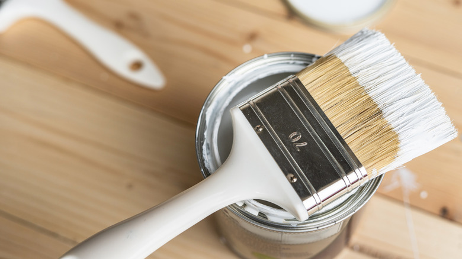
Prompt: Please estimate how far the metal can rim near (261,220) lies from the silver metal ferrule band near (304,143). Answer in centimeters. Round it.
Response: About 5 cm, straight-line.

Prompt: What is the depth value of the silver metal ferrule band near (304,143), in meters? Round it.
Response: 0.35 m or so.

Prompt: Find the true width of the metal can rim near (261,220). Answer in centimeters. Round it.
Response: My estimate is 10 cm.

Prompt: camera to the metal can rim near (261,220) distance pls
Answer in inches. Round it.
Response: Depth: 14 in.

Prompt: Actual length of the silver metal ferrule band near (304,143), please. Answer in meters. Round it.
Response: That's around 0.07 m.

